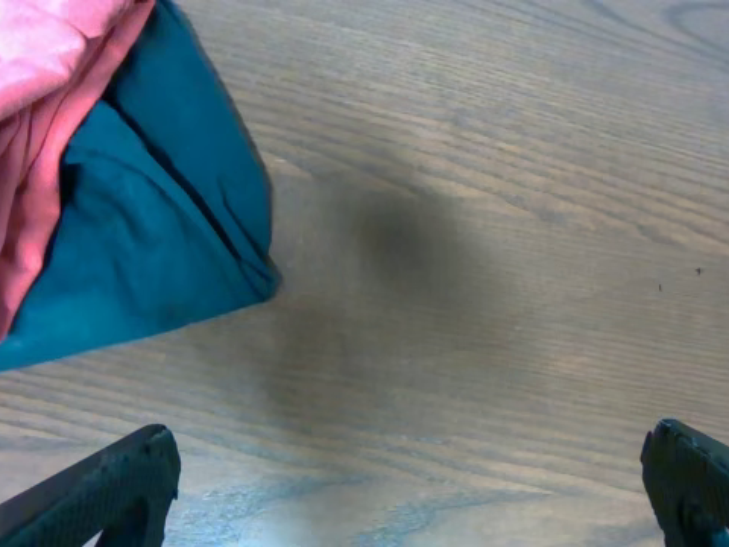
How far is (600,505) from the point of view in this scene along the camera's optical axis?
0.918 ft

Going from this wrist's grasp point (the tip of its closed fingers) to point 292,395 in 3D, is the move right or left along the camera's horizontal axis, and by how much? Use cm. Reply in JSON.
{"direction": "left", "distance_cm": 4.9}

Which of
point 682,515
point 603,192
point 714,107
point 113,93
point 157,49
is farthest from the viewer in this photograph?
point 714,107

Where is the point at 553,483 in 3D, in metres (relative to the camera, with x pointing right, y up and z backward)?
(0.112, -0.125, -0.282)

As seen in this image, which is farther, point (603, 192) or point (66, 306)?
point (603, 192)

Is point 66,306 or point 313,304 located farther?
point 313,304

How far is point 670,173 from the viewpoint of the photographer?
0.370m

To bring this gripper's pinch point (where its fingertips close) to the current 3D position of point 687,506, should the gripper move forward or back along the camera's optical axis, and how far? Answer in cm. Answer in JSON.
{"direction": "back", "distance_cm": 1.7}

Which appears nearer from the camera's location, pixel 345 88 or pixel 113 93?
pixel 113 93

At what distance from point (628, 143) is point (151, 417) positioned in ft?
1.265

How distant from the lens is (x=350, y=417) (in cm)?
28.6

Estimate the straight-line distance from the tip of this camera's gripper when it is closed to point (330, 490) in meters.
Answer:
0.198

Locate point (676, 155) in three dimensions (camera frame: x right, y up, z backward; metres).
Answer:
(0.254, 0.096, -0.376)

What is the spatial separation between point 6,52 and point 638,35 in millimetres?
461

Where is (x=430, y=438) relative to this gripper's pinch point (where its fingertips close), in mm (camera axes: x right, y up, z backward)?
(31, -62, -191)

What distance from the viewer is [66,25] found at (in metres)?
0.249

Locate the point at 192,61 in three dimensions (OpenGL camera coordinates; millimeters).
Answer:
(-110, 136, -328)

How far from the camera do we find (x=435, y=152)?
35.4 cm

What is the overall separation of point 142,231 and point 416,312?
0.160 m

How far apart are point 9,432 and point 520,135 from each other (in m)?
0.366

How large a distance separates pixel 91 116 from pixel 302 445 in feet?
0.675

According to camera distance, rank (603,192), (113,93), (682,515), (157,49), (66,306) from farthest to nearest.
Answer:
(603,192)
(157,49)
(113,93)
(66,306)
(682,515)

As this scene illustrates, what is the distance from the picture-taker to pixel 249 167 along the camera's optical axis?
1.024 ft

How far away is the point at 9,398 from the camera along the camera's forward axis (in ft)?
0.899

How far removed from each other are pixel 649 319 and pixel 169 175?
0.319 m

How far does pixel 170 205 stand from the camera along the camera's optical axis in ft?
0.854

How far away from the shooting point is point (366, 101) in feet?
1.194
